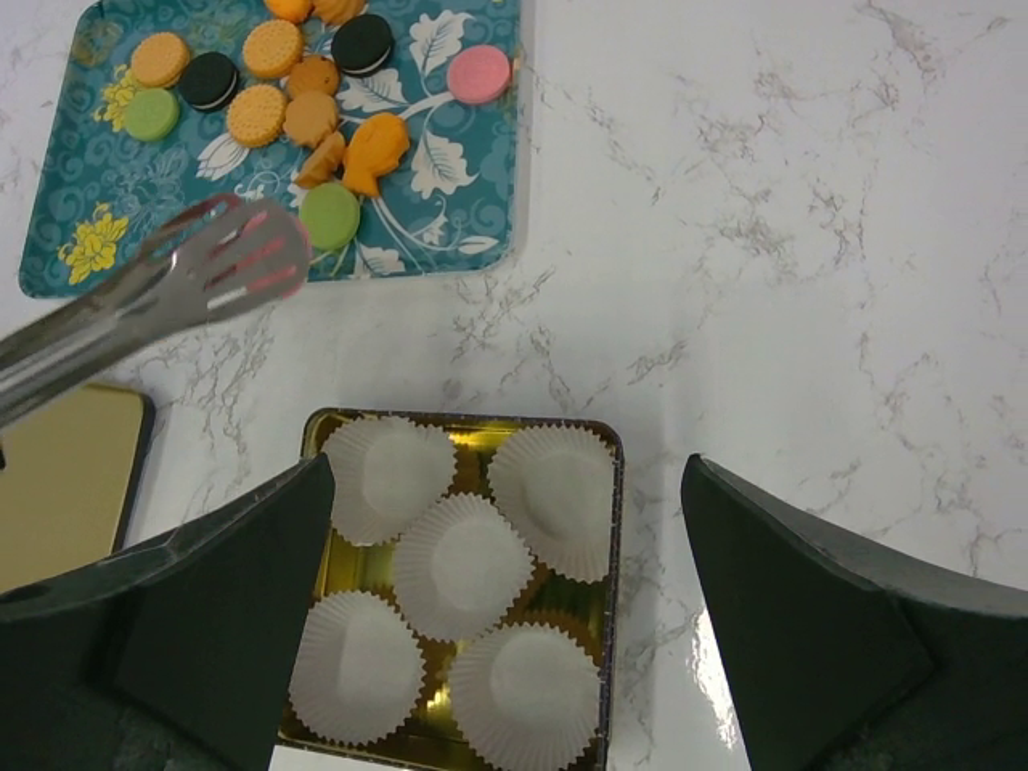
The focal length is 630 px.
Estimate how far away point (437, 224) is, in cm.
41.0
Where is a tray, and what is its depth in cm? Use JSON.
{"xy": [440, 217], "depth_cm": 41.1}
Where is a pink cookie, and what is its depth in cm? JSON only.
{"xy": [479, 71], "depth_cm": 42.4}
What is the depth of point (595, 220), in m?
0.391
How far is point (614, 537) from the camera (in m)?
0.295
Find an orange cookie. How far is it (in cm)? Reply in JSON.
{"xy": [254, 119], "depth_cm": 44.8}
